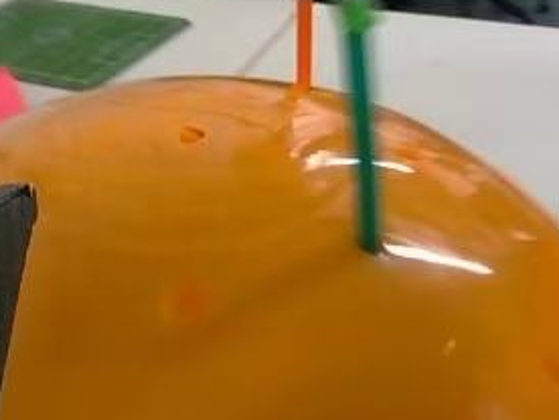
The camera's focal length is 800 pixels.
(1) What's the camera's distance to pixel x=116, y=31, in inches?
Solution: 31.1 in
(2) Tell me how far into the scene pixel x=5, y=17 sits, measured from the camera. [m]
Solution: 0.816 m
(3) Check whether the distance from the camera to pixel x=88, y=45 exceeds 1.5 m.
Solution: No
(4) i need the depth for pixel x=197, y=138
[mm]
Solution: 156 mm
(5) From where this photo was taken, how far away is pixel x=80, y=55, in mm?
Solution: 738 mm
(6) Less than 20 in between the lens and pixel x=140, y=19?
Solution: No
